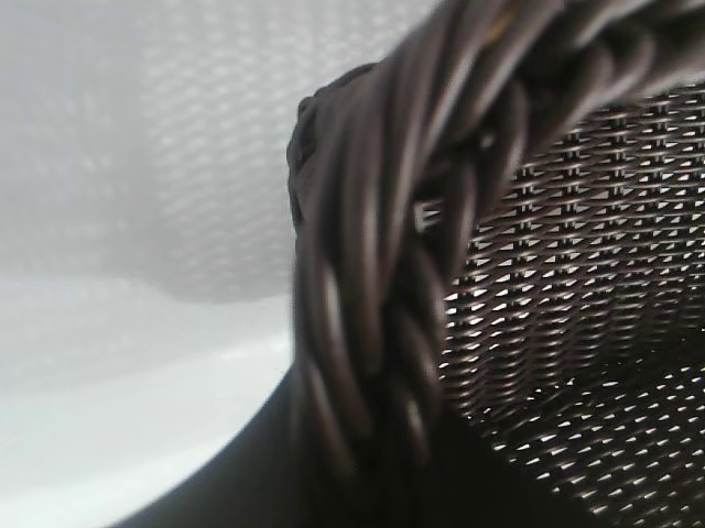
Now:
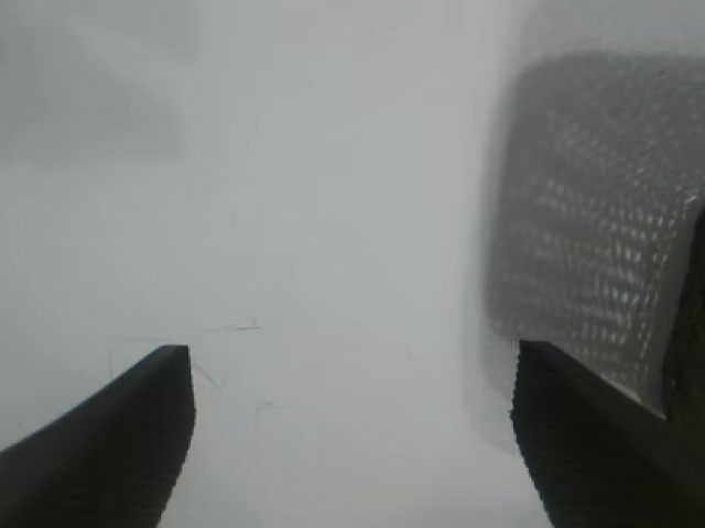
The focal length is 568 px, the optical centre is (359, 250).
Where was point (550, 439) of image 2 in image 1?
on the gripper
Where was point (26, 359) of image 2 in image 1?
out of view
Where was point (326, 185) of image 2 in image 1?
out of view
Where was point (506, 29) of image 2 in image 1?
out of view
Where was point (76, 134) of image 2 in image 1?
out of view
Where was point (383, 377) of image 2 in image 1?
out of view
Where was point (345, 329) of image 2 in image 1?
out of view
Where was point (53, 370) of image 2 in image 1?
out of view
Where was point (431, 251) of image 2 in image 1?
out of view
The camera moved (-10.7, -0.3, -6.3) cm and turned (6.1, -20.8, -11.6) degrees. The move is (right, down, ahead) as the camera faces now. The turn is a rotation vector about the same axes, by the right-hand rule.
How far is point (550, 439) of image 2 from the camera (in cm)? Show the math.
Match in image 1: it moves with the camera, so can't triangulate
Depth ≈ 10.9 cm
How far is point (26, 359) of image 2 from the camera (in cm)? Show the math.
Match in image 1: out of view, so can't triangulate
Depth ≈ 28.5 cm
